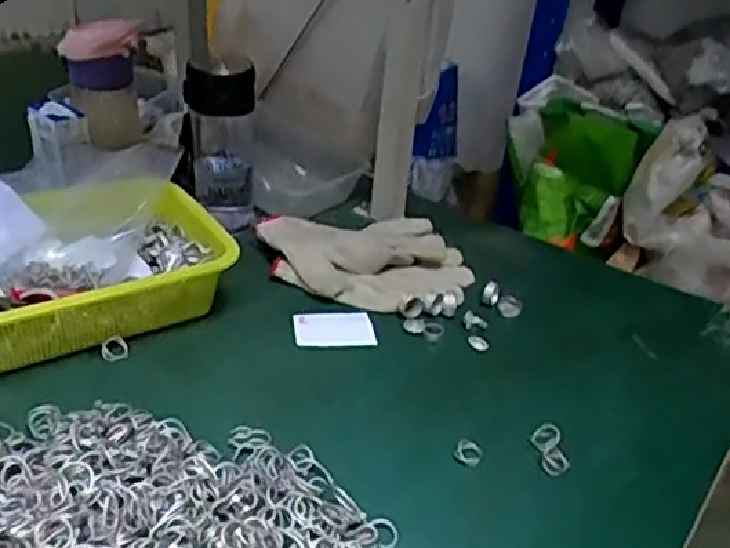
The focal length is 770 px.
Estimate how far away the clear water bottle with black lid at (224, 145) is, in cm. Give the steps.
Opposite edges: (231, 56), (231, 232)
Physical size ≈ 19.2 cm
Size in the image = 232 - 56 = 176 px
Depth = focal length × physical size / size in the image = 770 × 19.2 / 176 = 84.0 cm
